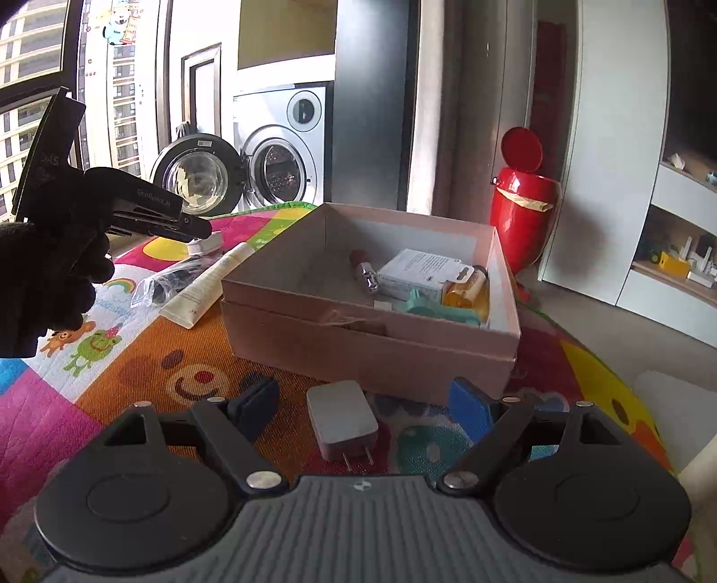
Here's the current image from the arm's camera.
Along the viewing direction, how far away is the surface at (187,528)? 0.039 m or so.
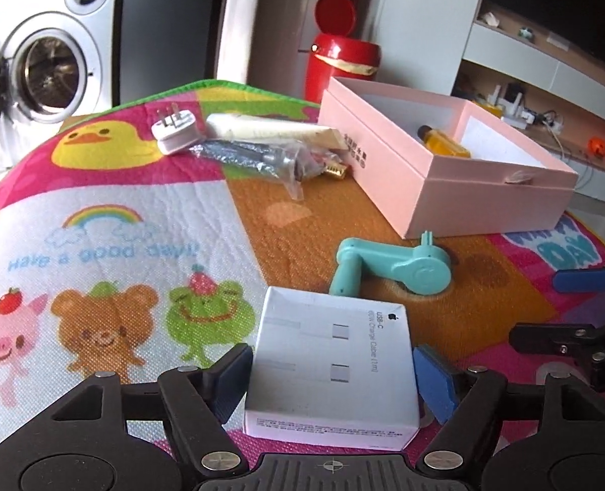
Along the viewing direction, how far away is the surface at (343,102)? 0.343 m or so.
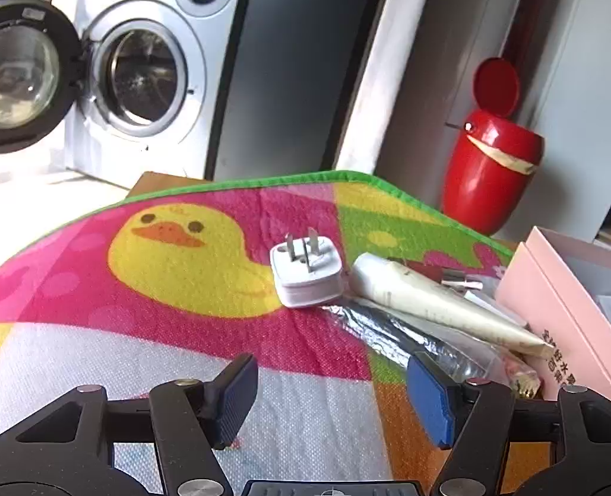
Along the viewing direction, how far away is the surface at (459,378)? 0.208 m or so.
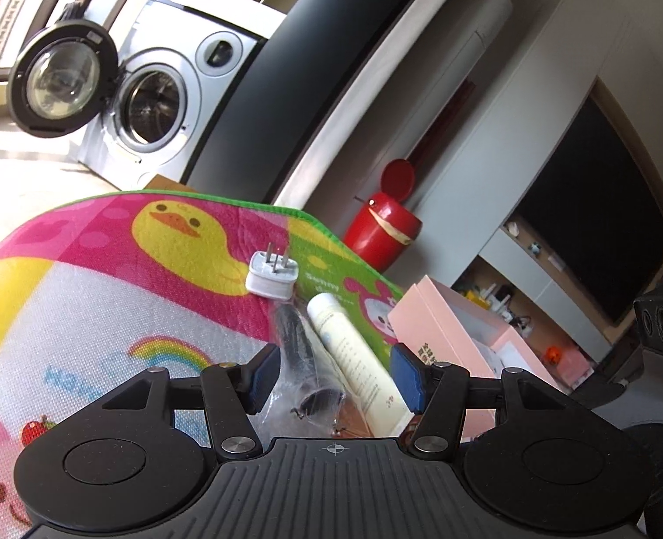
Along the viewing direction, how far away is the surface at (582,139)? 1.445 m or so.
